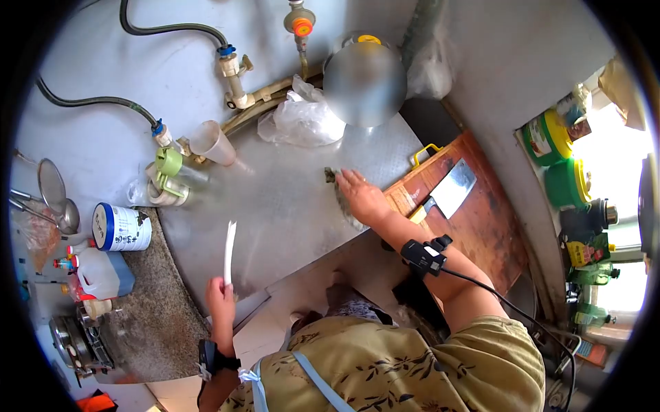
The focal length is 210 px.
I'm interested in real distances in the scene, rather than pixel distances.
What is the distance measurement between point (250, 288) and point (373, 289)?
0.86 m

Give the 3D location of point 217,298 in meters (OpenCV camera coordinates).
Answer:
(-0.249, 0.200, 0.372)

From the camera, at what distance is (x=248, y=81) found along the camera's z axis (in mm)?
453

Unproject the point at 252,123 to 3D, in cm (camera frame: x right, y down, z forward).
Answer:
(-23.7, -23.9, 55.2)

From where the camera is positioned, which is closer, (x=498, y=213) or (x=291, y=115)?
(x=291, y=115)

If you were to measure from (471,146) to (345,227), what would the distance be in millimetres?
459

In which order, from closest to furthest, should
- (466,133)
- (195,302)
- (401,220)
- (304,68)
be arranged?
(401,220)
(304,68)
(195,302)
(466,133)

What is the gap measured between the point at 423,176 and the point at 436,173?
0.04m

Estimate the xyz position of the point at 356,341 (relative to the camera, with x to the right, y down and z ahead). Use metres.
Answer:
(0.030, 0.180, 0.237)

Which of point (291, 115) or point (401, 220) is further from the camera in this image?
point (291, 115)

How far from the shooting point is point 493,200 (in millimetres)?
520

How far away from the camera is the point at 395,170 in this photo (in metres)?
0.54

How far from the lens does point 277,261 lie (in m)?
0.50

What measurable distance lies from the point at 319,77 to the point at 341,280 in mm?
1082

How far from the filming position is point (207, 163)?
1.737ft

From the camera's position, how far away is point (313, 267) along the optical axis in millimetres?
1147

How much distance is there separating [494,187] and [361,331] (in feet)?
1.93

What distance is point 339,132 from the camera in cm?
51.2

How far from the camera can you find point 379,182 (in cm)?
52.8

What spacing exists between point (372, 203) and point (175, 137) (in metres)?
0.54

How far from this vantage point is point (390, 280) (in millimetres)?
1181

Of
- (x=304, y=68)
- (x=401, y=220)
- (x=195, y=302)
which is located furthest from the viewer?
(x=195, y=302)

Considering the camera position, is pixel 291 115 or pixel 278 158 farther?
pixel 278 158
